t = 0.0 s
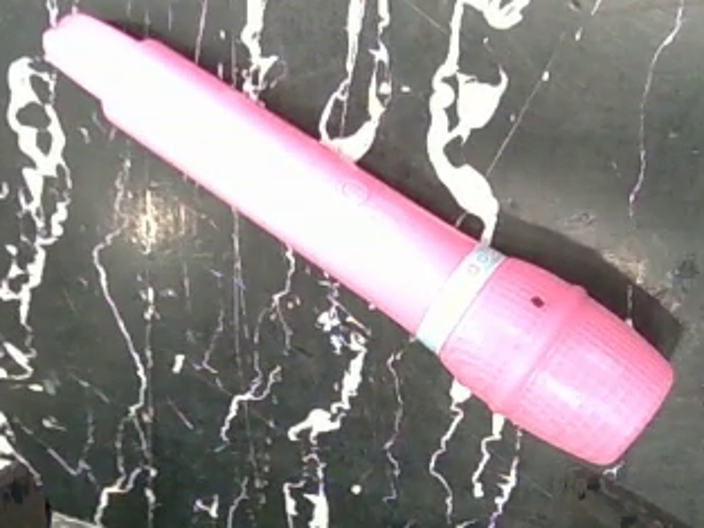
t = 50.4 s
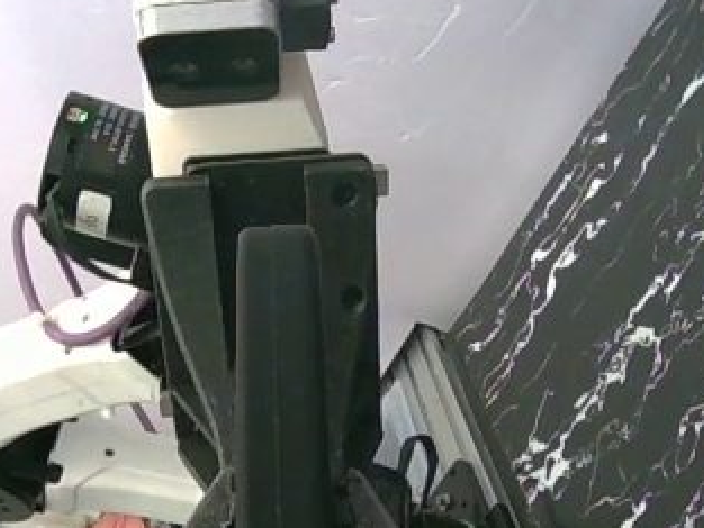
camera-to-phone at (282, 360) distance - 119 mm
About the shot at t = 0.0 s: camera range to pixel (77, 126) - 340 mm
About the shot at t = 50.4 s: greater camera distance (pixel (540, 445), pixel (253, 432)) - pixel (540, 445)
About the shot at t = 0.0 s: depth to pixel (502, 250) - 294 mm
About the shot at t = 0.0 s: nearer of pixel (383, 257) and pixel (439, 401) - pixel (383, 257)
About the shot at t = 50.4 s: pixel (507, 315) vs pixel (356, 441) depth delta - 495 mm
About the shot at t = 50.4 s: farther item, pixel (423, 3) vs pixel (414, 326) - pixel (414, 326)
